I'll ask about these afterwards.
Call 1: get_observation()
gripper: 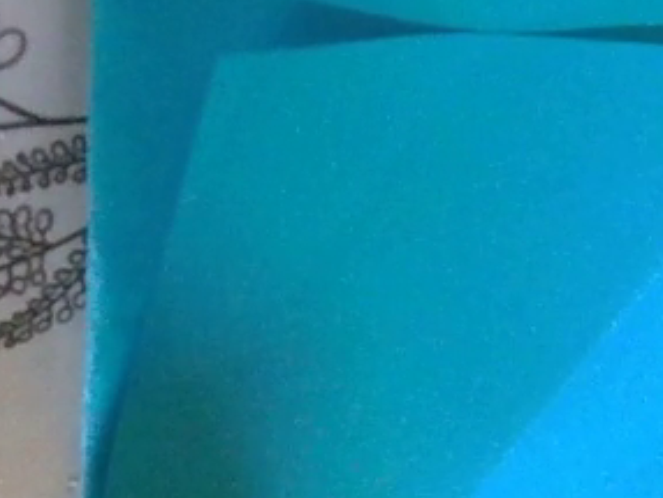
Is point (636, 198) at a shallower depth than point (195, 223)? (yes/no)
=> No.
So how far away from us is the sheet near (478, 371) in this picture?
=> Somewhere near 9cm.
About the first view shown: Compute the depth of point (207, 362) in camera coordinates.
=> Depth: 7cm.
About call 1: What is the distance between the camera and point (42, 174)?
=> About 6cm.
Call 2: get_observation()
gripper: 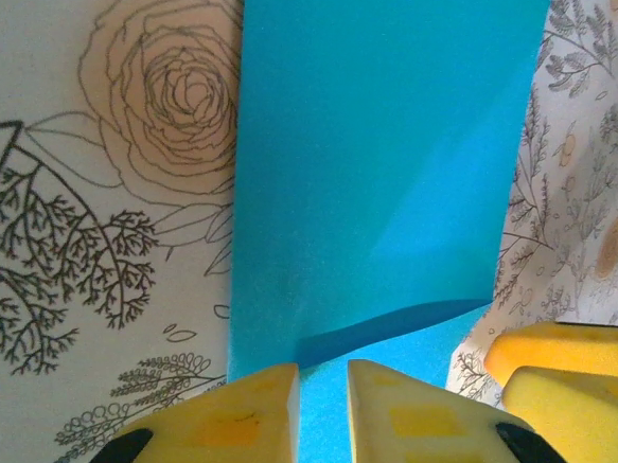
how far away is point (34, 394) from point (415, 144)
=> My estimate is 10cm.
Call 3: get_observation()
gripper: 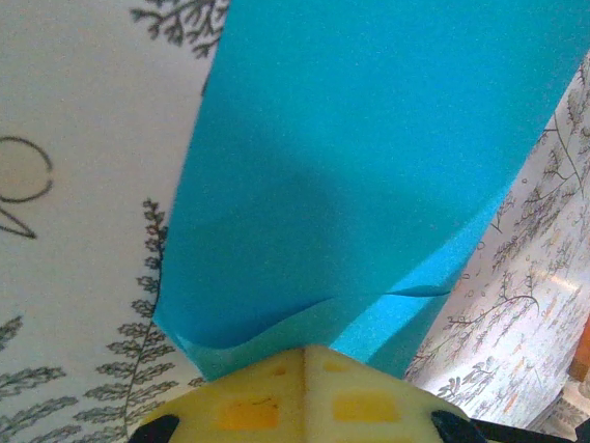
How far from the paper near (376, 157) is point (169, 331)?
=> About 5cm apart.
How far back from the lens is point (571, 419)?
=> Looks like 61cm.
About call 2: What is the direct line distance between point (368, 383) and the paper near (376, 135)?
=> Approximately 6cm.
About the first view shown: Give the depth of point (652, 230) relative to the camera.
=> Maybe 11cm.
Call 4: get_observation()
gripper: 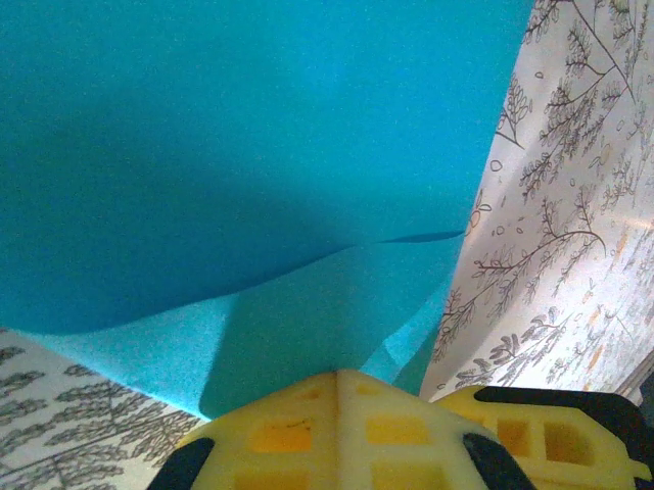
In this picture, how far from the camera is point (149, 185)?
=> Looks like 5cm.
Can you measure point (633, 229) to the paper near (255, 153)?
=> 26cm
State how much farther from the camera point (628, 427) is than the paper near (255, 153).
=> I'd say 3cm.
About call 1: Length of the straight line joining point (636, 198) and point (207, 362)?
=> That's roughly 5cm.
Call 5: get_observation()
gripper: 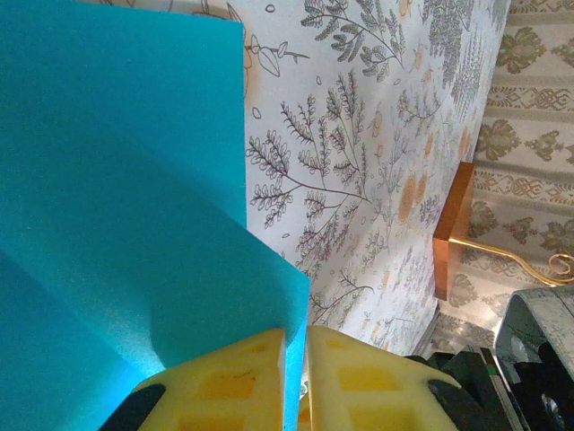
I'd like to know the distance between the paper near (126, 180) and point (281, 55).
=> Approximately 7cm.
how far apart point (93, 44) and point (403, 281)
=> That's roughly 33cm.
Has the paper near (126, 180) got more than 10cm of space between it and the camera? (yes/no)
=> No.
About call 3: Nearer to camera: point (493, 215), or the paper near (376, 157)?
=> Pretty sure it's the paper near (376, 157).
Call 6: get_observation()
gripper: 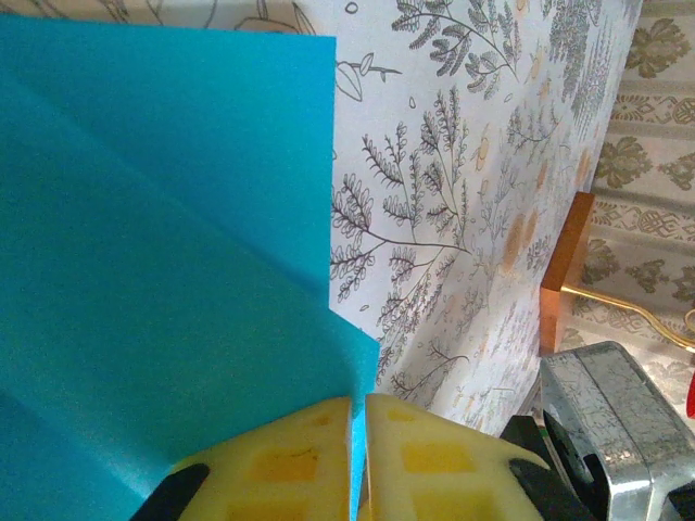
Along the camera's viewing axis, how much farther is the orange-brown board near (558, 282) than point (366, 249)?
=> Around 28cm, I think.
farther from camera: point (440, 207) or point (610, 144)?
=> The farther one is point (610, 144).
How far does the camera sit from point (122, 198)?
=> 6cm or so.
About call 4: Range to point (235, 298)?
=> Point (235, 298) sits about 7cm away.
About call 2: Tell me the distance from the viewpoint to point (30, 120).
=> Depth: 6cm.
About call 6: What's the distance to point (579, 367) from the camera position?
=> I'd say 12cm.
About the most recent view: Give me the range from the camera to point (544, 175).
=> Maybe 29cm.
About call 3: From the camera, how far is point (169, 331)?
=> 7cm from the camera.
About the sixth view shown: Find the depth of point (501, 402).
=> Maybe 40cm.
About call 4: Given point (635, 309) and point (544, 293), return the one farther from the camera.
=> Point (635, 309) is further away.
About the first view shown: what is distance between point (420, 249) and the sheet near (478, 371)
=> Approximately 2cm.
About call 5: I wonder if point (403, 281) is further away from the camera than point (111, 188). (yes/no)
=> Yes.
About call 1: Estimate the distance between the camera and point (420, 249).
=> 8cm from the camera.
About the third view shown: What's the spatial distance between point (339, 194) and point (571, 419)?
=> Straight line: 74cm.
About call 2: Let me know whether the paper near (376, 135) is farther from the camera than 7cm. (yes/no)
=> Yes.
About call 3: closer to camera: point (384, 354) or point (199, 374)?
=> Point (199, 374) is nearer the lens.
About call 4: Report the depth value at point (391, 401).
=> I'd estimate 7cm.
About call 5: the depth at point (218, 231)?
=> Its depth is about 8cm.
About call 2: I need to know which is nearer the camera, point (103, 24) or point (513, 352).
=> Closer: point (103, 24)
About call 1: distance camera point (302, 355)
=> Depth: 8cm.
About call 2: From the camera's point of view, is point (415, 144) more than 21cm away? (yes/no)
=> No.
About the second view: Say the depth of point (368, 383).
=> Close to 8cm.
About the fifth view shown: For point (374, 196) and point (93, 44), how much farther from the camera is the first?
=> Just about 15cm.
